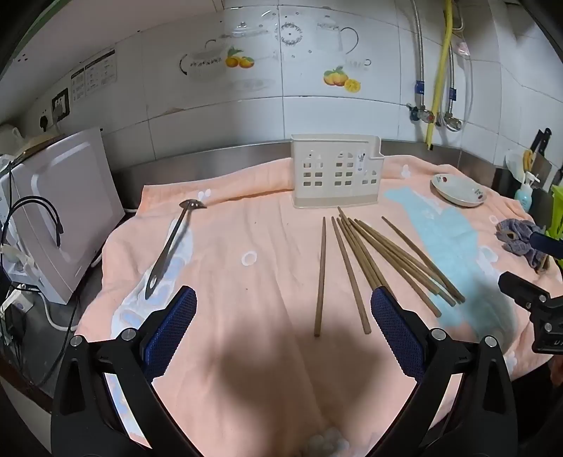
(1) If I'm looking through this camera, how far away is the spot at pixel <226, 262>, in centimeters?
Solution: About 31.1 centimeters from the camera.
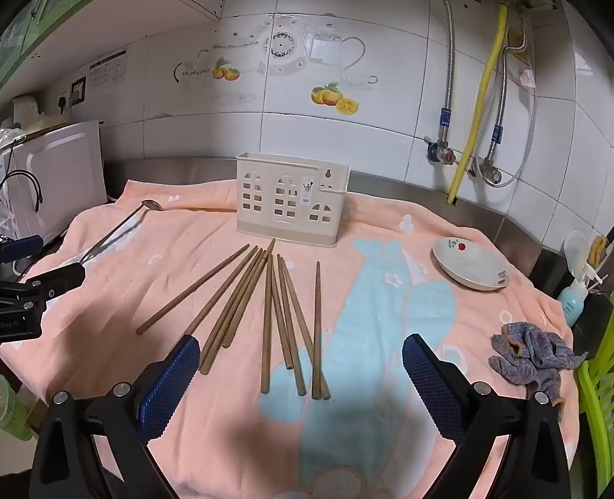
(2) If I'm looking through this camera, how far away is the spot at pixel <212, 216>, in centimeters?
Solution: About 50.2 centimeters from the camera.
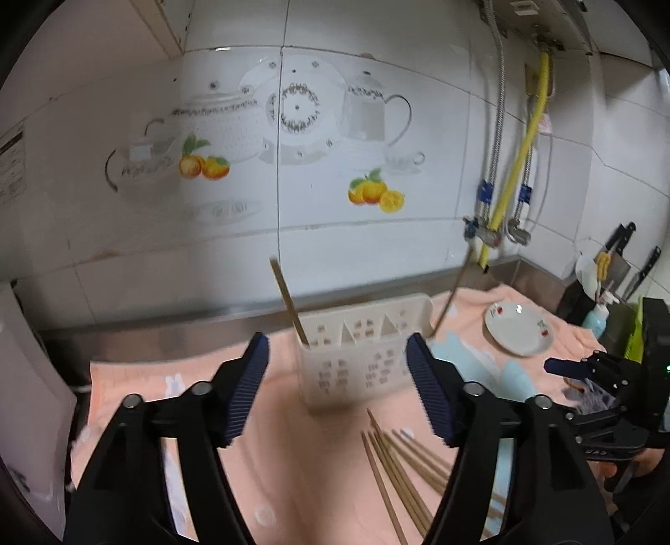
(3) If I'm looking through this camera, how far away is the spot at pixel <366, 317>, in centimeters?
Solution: About 34.6 centimeters from the camera.
